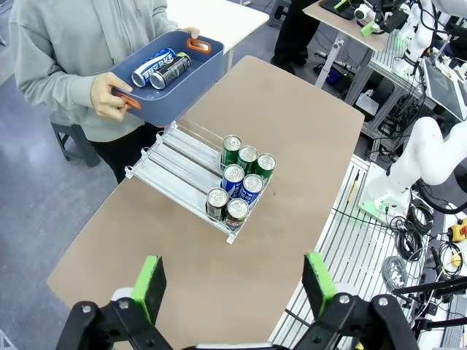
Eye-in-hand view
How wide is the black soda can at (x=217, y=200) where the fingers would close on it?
51 millimeters
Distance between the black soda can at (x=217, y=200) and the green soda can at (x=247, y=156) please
143 millimeters
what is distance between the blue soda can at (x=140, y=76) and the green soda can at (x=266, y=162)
392 millimeters
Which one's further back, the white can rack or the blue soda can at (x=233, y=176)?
The white can rack
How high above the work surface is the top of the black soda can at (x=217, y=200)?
120 millimeters
